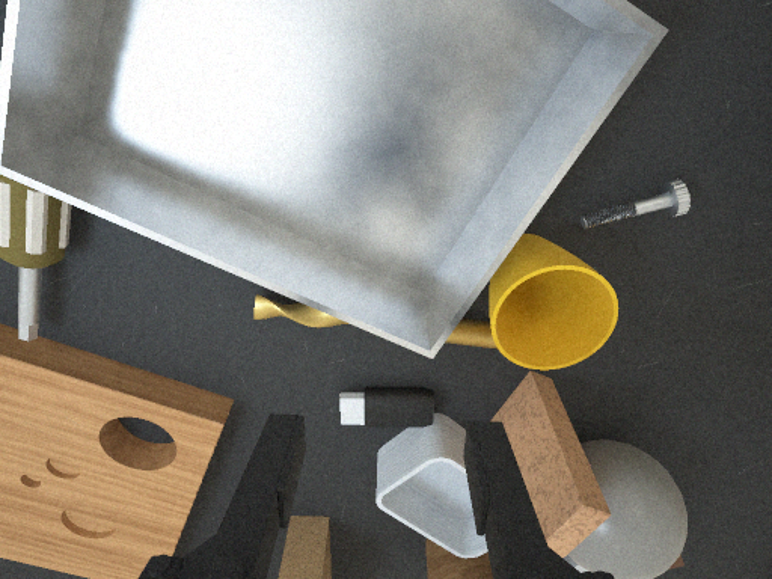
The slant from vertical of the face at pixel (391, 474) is 1 degree.
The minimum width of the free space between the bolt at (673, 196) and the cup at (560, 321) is 1.2 centimeters.
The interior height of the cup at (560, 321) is 4.5 centimeters.
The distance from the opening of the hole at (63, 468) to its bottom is 0.3 centimeters.
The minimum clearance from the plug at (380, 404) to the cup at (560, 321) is 6.4 centimeters.
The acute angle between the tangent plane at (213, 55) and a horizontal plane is 0 degrees.
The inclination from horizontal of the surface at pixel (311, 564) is 90 degrees.
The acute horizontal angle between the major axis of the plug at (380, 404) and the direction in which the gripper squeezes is 1 degree.
